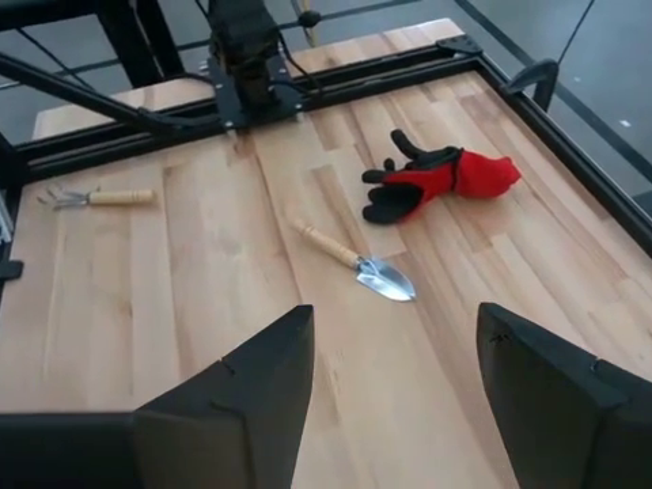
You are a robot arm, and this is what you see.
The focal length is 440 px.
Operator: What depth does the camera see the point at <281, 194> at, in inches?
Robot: 23.5 inches
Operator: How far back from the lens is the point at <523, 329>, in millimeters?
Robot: 85 millimeters
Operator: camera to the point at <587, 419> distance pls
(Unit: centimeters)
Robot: 6.1 centimeters
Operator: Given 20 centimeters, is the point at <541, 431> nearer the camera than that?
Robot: yep
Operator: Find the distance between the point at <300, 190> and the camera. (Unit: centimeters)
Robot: 59.7 centimeters
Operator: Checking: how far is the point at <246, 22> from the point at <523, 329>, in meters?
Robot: 0.602 meters
